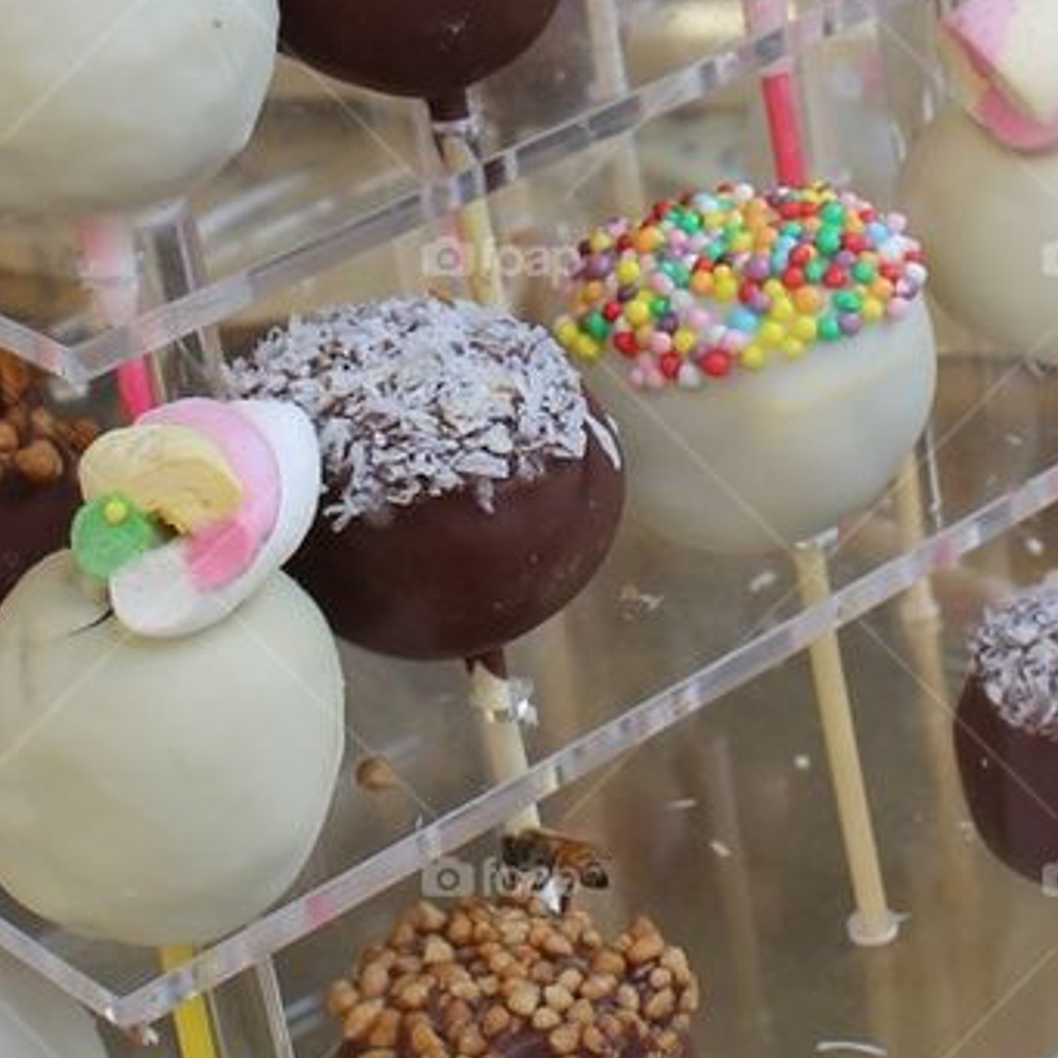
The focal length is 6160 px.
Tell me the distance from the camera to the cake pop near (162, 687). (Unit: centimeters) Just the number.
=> 62.3
